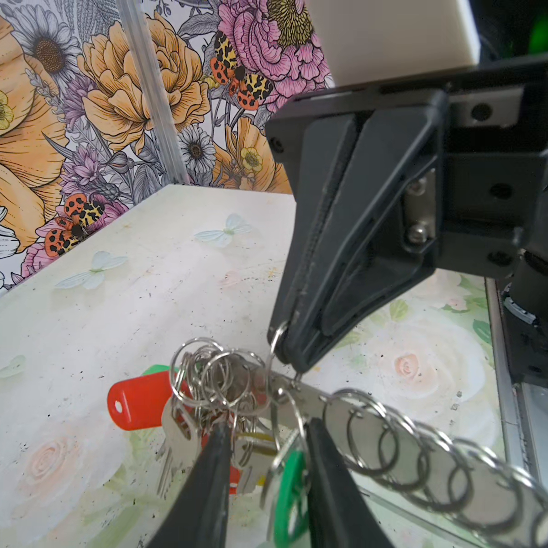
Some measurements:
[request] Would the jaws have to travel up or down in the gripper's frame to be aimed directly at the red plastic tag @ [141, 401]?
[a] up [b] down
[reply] b
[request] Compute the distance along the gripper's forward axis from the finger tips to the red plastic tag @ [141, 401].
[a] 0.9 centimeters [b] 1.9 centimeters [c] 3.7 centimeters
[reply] c
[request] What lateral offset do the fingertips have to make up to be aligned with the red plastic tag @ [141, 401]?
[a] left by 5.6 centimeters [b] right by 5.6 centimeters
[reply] a
